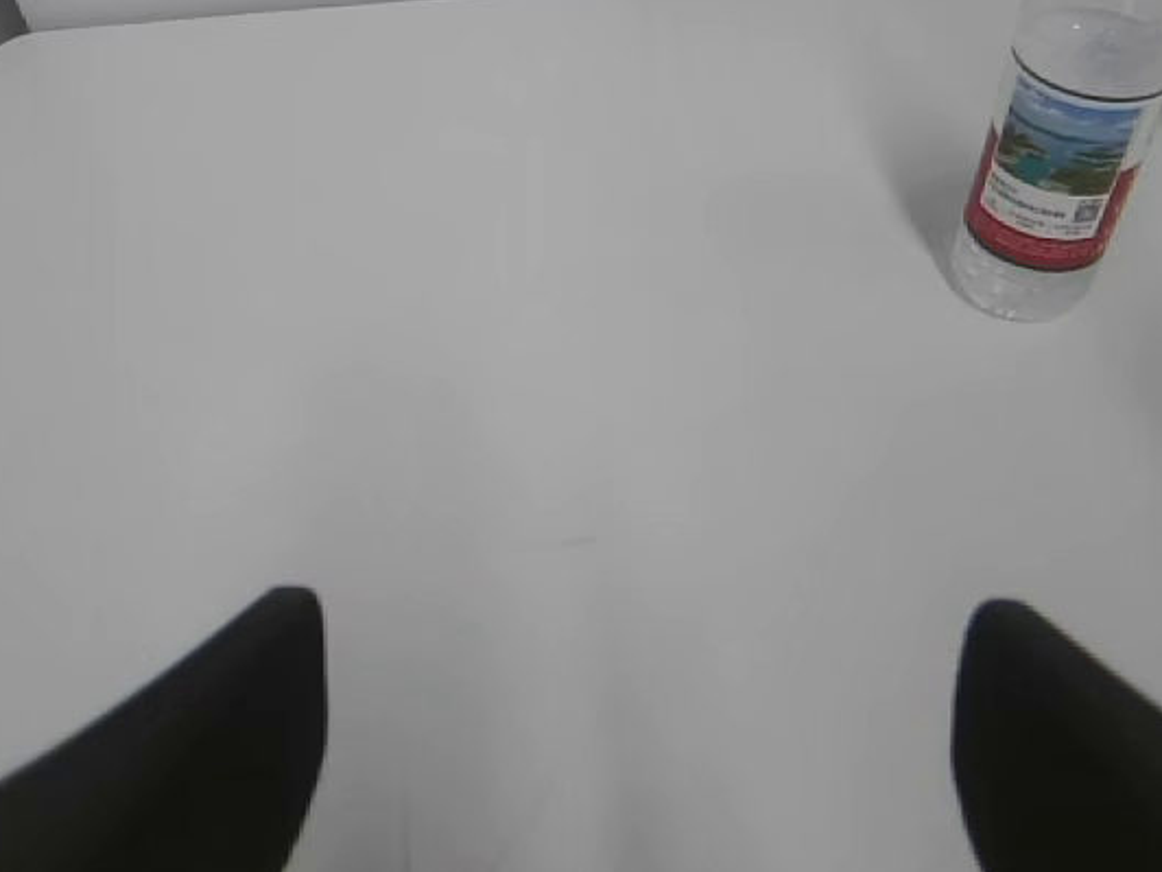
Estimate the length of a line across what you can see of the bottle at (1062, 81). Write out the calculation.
True size ~ 5.6 cm
Edges: (1010, 64), (1157, 113)
Size in the image = sqrt((1157 - 1010)**2 + (113 - 64)**2) = 155 px
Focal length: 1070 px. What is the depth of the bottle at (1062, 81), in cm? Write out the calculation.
Distance = focal length * true size / size in the image = 1070 * 5.6 / 155 = 38.7 cm
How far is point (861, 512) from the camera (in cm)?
42.1
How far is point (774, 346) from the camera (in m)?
0.482
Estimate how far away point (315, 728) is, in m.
0.092
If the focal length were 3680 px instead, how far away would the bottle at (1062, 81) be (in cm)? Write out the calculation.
Distance = focal length * true size / size in the image = 3680 * 5.6 / 155 = 133.0 cm
